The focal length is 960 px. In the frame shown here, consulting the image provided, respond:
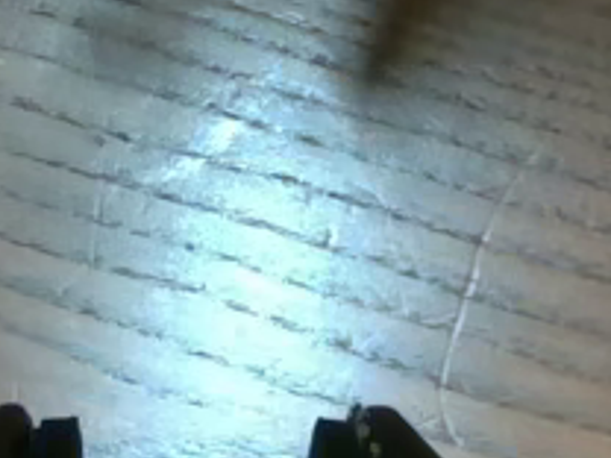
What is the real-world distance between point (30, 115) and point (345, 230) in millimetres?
43

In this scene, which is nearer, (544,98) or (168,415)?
(544,98)

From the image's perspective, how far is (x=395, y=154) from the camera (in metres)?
0.121

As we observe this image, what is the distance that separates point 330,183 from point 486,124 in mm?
20

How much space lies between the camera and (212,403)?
0.478ft

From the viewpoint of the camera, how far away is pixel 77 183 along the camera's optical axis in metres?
0.124

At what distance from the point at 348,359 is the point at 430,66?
0.047m

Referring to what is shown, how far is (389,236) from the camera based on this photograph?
128 millimetres

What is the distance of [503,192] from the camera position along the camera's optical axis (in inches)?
4.87

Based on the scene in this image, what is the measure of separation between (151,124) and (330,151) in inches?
0.89

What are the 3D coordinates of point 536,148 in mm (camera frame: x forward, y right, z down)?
(120, 28, -10)

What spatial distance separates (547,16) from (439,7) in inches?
0.48

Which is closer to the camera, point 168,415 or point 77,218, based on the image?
point 77,218

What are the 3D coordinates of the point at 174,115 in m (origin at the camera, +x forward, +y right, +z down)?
(0.118, -0.016, -0.014)

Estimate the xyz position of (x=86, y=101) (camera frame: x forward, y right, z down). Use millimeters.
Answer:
(117, -27, -16)

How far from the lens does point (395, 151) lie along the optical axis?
0.120 metres

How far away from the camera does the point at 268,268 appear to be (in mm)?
131

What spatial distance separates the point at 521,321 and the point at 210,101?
0.053 metres

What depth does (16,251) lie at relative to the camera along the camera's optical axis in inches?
5.12

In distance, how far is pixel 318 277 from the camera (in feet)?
0.433
